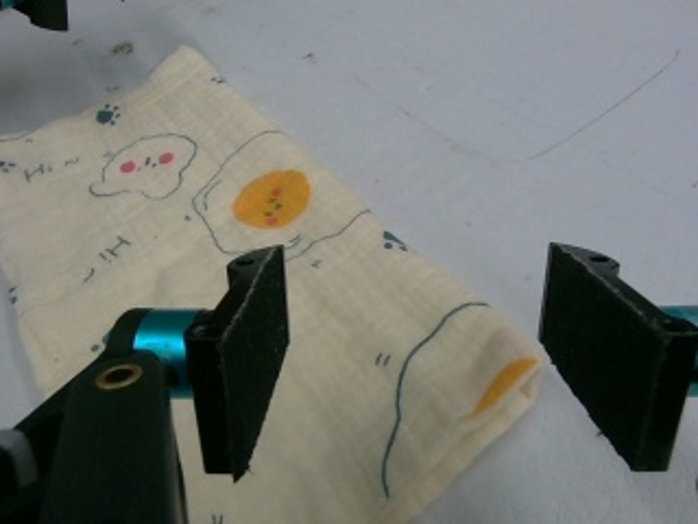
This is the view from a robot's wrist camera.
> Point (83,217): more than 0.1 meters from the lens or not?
Yep.
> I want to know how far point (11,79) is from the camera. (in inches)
About 14.1 inches.
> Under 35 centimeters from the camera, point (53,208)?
Yep.
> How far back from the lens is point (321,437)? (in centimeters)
About 15.4 centimeters.
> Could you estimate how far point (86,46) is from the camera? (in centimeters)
About 37.1 centimeters.
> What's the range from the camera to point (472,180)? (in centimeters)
About 21.1 centimeters.
